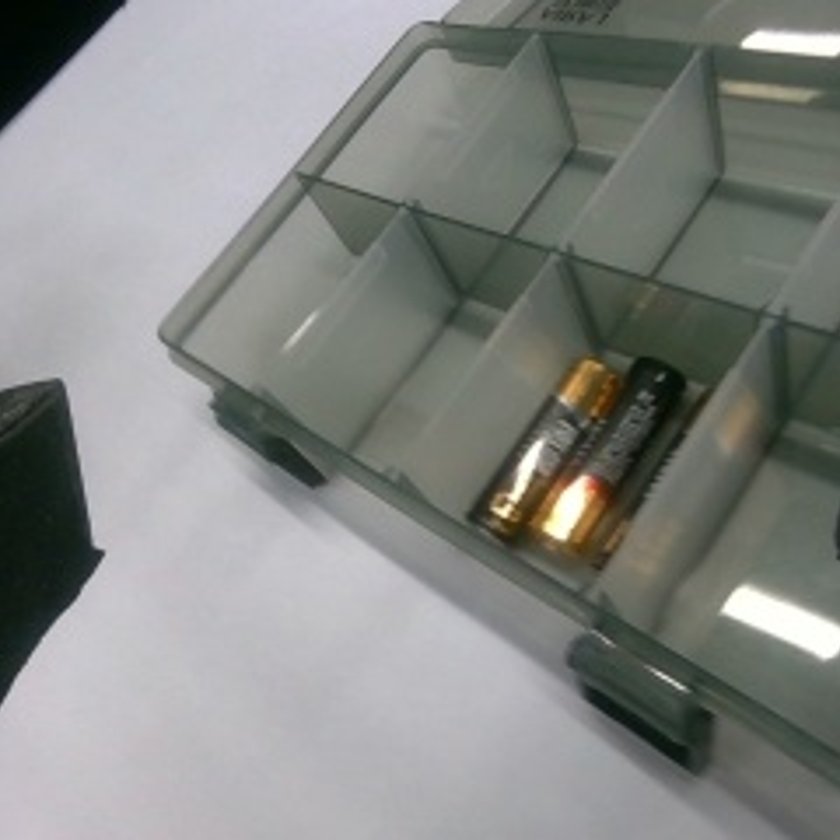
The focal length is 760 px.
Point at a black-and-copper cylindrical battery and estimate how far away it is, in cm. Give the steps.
Location: (579, 498)
Opposite edges: (552, 544), (665, 366)
Size in the image = √((665 - 552)² + (544 - 366)²) = 211 px
Real size ≈ 5.0 cm
Depth = focal length · real size / size in the image = 760 · 5.0 / 211 = 18.0 cm
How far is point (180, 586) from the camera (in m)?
0.223
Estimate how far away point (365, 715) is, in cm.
17.9
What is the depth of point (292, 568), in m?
0.208
